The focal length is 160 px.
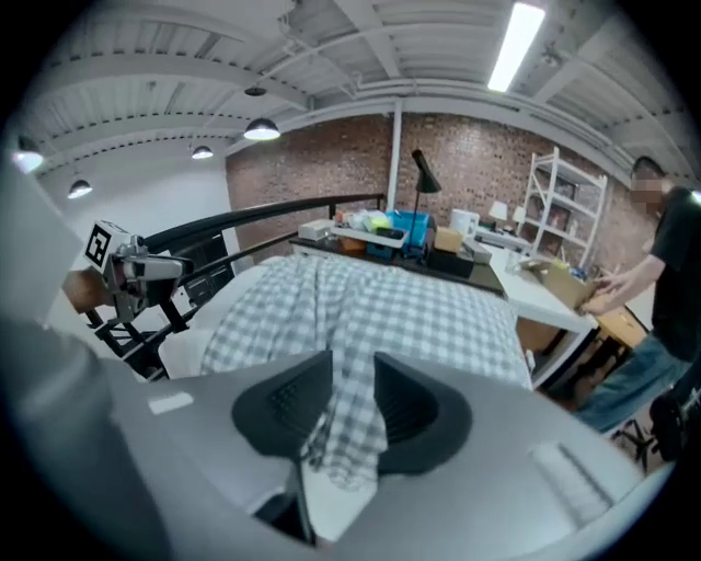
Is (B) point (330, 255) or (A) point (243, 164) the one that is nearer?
(B) point (330, 255)

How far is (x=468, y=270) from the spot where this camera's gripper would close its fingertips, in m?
0.753

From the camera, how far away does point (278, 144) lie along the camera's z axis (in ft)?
10.549

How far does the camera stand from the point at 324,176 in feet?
10.198

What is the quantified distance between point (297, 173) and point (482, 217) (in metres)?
3.795

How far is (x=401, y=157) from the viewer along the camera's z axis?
2.337 metres

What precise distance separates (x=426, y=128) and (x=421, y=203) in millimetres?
1225

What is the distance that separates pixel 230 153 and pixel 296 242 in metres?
5.968

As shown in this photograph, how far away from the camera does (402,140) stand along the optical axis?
7.236 feet

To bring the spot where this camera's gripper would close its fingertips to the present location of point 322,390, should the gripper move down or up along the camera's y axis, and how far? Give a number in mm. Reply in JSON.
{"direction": "down", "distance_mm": 24}

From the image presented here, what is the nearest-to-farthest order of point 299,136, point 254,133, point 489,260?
point 489,260 → point 254,133 → point 299,136

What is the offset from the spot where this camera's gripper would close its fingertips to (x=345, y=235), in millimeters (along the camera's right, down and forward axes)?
(-28, -247, 726)

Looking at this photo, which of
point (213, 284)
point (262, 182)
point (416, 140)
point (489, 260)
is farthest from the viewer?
point (213, 284)

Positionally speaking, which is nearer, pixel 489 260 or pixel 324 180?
pixel 489 260

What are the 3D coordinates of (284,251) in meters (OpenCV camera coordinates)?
(-1.981, -0.625, 4.576)

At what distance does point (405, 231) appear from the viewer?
2.884ft

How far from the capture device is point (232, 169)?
4.330 metres

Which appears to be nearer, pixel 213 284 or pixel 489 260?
pixel 489 260

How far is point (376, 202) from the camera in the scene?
2863 millimetres

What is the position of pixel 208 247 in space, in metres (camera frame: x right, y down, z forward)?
(-5.084, -0.914, 4.726)

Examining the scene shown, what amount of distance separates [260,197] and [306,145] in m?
2.194

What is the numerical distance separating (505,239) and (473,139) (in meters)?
1.604

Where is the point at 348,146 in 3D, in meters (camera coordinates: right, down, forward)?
(-0.067, -2.344, 2.620)

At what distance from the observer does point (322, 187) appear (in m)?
3.231

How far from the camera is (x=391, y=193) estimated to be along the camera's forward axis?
2553 mm

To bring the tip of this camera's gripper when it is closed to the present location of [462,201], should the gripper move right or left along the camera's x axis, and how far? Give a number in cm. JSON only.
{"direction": "right", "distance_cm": 174.0}

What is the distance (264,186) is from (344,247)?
4495 millimetres
